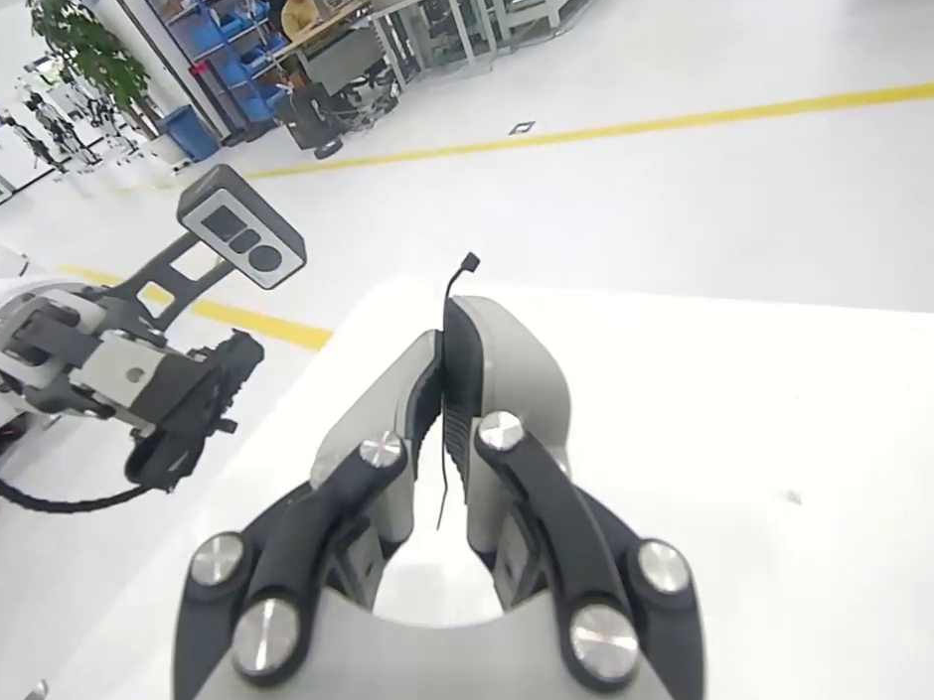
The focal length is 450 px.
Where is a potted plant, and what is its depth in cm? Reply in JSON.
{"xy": [64, 22], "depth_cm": 412.8}
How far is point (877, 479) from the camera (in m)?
0.285
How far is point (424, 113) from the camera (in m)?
3.308
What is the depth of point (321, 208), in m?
2.845
